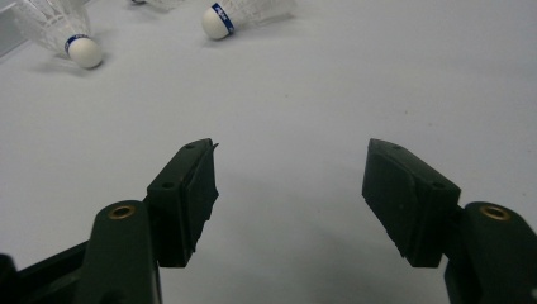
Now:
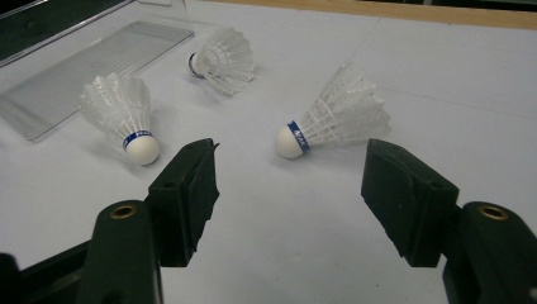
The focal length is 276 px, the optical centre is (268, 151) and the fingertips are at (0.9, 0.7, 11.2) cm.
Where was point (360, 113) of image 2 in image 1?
out of view
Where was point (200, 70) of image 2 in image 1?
out of view
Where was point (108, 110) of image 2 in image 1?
[46, 21]
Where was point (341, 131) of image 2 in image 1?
[257, 9]
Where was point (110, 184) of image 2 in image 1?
[61, 89]
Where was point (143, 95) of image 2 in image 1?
[78, 5]
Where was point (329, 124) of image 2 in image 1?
[247, 6]
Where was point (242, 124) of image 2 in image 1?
[178, 28]
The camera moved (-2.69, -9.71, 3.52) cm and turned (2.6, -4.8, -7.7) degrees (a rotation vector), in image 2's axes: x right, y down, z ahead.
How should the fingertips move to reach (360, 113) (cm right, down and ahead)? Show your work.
In image 1: out of view, so can't triangulate
Depth by eye ~ 18.6 cm
Right of the camera = (x - centre x) * depth / focal length = (360 - 268) * 18.6 / 276 = 6.2 cm
Down from the camera = (y - centre y) * depth / focal length = (113 - 151) * 18.6 / 276 = -2.6 cm
Offset = (right, down, depth) - fingertips = (6.2, -2.6, 18.6) - (0.9, 0.7, 11.2) = (5.3, -3.3, 7.4) cm
Between the fingers? no
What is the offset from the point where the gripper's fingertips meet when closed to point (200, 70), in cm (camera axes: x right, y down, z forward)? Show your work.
In image 1: out of view, so can't triangulate
Depth by eye ~ 30.4 cm
Right of the camera = (x - centre x) * depth / focal length = (200 - 268) * 30.4 / 276 = -7.5 cm
Down from the camera = (y - centre y) * depth / focal length = (70 - 151) * 30.4 / 276 = -8.9 cm
Offset = (right, down, depth) - fingertips = (-7.5, -8.9, 30.4) - (0.9, 0.7, 11.2) = (-8.4, -9.6, 19.2) cm
Between the fingers? no
